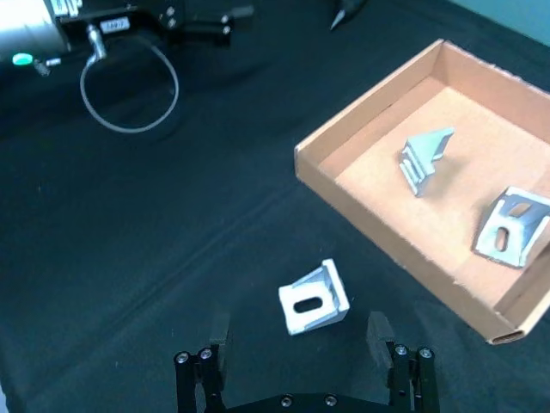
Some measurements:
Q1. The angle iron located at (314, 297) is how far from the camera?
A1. 25.1 cm

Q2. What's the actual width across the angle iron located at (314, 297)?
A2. 3.6 cm

